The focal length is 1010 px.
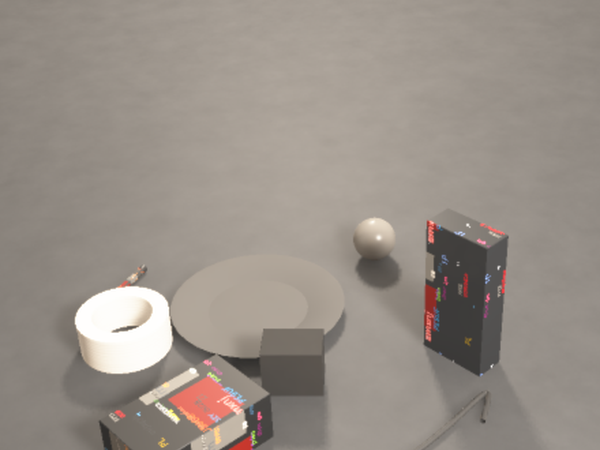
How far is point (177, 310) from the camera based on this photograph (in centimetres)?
131.7

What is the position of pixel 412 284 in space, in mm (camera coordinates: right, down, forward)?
(153, 81, 1366)

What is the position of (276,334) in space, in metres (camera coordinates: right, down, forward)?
(-0.028, 0.129, 1.185)

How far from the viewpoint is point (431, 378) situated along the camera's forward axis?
3.939 feet

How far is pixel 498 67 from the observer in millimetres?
1985

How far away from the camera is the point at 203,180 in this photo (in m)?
1.639

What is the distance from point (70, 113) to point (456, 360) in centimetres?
97.6

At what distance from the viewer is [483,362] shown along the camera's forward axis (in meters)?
1.190

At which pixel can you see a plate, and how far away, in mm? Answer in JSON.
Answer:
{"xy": [254, 302], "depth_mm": 1342}

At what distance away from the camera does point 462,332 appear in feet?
3.896

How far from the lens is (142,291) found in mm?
1298

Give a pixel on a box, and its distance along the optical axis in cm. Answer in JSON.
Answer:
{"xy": [187, 431], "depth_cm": 105.2}

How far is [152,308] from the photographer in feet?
4.186
